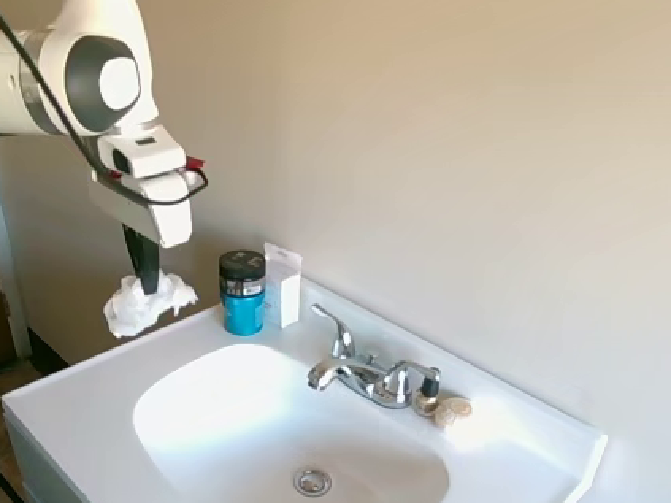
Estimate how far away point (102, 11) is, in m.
0.599
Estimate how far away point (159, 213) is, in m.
0.676
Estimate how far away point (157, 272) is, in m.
0.809
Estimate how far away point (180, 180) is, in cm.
68.3
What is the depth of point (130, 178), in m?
0.676
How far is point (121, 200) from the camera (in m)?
0.746
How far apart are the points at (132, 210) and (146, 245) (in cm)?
5.5
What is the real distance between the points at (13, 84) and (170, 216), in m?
0.195
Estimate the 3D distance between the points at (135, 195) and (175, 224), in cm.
6.6
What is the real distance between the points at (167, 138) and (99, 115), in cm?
11.5
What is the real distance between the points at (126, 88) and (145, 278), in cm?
25.9
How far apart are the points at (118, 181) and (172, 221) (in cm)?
10.6
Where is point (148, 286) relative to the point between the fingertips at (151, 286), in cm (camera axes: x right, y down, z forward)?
-0.1, 0.1, -1.3
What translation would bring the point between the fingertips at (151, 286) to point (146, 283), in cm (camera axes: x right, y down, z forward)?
-0.2, -0.2, -1.8
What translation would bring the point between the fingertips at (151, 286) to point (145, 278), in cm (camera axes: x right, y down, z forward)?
-0.3, -0.8, -2.3
